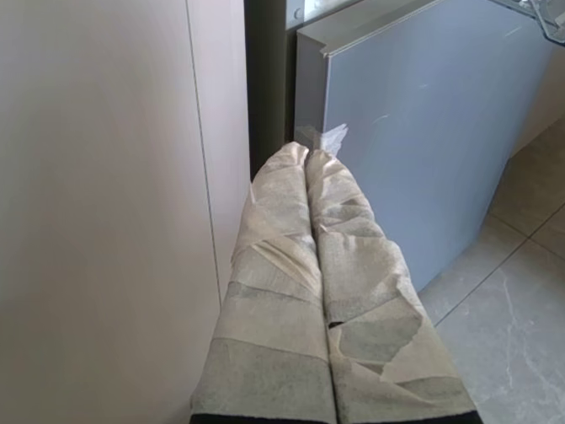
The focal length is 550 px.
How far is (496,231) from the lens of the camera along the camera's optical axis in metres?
1.427

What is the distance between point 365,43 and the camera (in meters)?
0.569

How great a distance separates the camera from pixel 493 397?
1136 mm

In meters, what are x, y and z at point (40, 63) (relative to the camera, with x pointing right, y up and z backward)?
(-0.189, 0.116, -0.419)

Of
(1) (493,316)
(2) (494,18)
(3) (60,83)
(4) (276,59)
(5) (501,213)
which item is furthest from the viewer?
(5) (501,213)

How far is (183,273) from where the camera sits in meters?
0.728

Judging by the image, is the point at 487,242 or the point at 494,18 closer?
the point at 494,18

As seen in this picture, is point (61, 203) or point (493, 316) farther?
point (493, 316)

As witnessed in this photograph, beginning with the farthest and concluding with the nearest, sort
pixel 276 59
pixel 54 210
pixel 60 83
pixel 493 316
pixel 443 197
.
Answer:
pixel 493 316 > pixel 443 197 > pixel 276 59 > pixel 54 210 > pixel 60 83

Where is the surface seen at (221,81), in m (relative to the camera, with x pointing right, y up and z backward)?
(-0.066, 0.137, -0.574)

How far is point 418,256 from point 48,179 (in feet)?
2.537

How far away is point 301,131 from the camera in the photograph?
2.095 feet

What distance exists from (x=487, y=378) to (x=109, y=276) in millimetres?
858

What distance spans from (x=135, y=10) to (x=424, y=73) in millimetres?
383

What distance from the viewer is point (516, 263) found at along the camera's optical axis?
136.3cm

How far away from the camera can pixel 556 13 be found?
463mm

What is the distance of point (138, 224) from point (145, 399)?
1.199 feet

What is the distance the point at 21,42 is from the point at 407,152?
1.765ft

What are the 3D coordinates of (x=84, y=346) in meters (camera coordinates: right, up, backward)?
(-0.242, -0.162, -0.665)

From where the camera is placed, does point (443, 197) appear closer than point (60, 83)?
No

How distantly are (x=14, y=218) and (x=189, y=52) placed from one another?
0.726 ft

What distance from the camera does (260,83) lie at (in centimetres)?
63.5

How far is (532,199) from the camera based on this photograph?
4.930 ft
